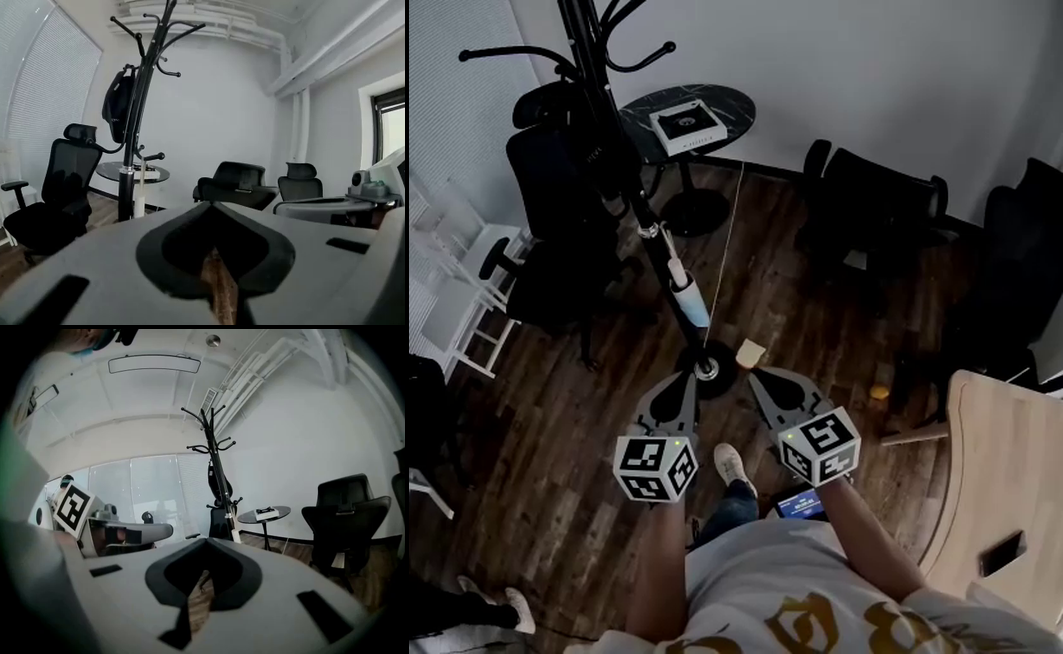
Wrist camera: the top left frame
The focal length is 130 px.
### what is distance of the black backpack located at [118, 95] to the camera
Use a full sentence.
The black backpack located at [118, 95] sits 0.42 metres from the camera.

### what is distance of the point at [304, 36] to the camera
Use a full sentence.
The point at [304, 36] sits 0.96 metres from the camera.

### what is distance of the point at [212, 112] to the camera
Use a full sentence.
The point at [212, 112] sits 1.74 metres from the camera.

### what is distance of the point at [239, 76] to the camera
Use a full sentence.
The point at [239, 76] sits 1.65 metres from the camera.

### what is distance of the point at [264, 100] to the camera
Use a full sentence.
The point at [264, 100] sits 1.69 metres from the camera.

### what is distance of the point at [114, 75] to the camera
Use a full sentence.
The point at [114, 75] sits 1.66 metres from the camera.

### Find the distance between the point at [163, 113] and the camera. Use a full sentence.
From the lens, the point at [163, 113] is about 1.77 metres away.

